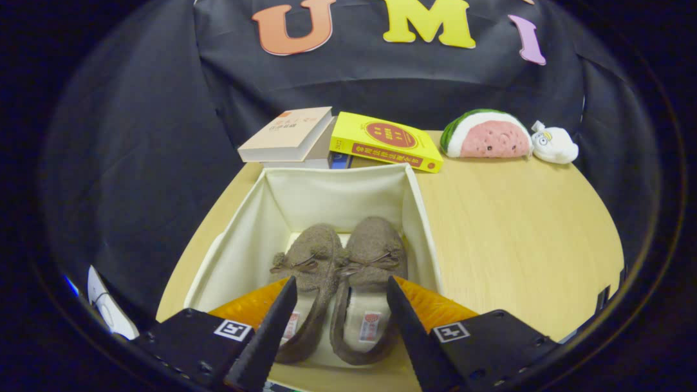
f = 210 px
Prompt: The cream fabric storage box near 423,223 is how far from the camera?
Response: ~16.9 cm

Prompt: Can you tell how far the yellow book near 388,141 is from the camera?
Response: ~44.4 cm

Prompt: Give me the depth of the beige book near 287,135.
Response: ~45.2 cm

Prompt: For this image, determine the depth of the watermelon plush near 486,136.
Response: ~43.6 cm

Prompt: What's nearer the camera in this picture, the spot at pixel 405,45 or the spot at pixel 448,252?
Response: the spot at pixel 448,252

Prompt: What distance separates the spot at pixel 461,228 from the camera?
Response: ~32.4 cm

